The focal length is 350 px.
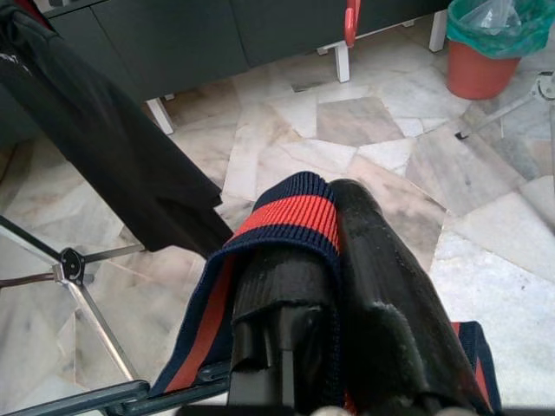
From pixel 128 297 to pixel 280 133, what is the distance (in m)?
0.734

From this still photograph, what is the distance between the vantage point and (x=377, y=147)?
114.9cm

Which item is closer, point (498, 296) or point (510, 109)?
point (498, 296)

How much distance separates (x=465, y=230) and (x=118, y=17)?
1.100m

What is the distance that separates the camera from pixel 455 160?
3.471ft

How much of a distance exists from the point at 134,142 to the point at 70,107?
8.0cm

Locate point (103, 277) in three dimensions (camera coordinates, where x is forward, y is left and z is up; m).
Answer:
(1.051, 0.529, -0.227)

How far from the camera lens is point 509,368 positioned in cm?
72.4

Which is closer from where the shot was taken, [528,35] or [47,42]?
[47,42]

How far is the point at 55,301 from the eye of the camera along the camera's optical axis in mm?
1035

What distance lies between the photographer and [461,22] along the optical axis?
1120mm

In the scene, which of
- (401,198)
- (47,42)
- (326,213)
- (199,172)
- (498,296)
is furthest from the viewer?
(401,198)

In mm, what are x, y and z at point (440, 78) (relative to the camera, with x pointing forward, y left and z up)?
(1291, -586, 450)

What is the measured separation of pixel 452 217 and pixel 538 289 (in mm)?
250

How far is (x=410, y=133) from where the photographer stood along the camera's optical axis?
115.8cm

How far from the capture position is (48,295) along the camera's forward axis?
1050 mm

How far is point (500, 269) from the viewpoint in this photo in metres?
0.846

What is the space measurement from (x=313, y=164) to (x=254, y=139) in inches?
10.34

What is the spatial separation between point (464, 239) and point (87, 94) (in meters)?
0.888

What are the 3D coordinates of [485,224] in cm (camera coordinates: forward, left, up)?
(91.8, -53.2, -6.0)

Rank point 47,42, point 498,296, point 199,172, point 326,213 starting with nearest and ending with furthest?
1. point 326,213
2. point 47,42
3. point 199,172
4. point 498,296

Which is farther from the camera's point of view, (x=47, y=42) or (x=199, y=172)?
(x=199, y=172)

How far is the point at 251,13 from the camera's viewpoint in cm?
104.0
